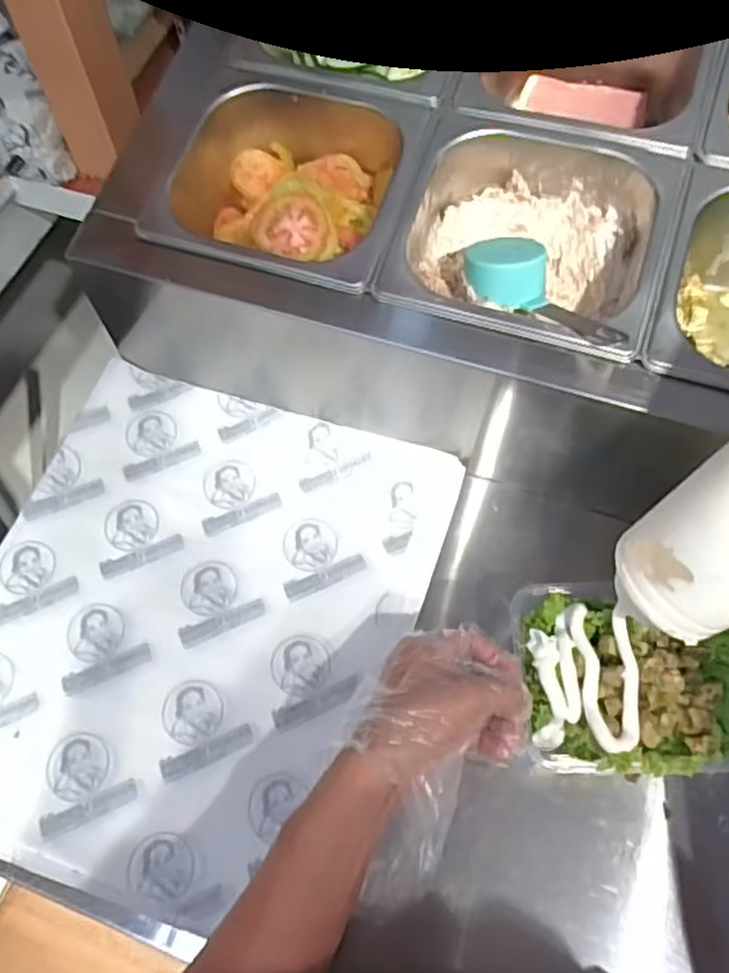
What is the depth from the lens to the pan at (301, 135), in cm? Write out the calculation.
Opposite edges: (185, 142), (404, 199)
Real size across the line of sight ≈ 16.9 cm
Size in the image = √((404 - 185)² + (199 - 142)²) = 226 px
Focal length ≈ 710 px
Depth = focal length × real size / size in the image = 710 × 16.9 / 226 = 53.1 cm
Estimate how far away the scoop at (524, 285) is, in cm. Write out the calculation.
Opposite edges: (463, 275), (627, 337)
Real size across the line of sight ≈ 11.5 cm
Size in the image = √((627 - 463)² + (337 - 275)²) = 175 px
Depth = focal length × real size / size in the image = 710 × 11.5 / 175 = 46.7 cm
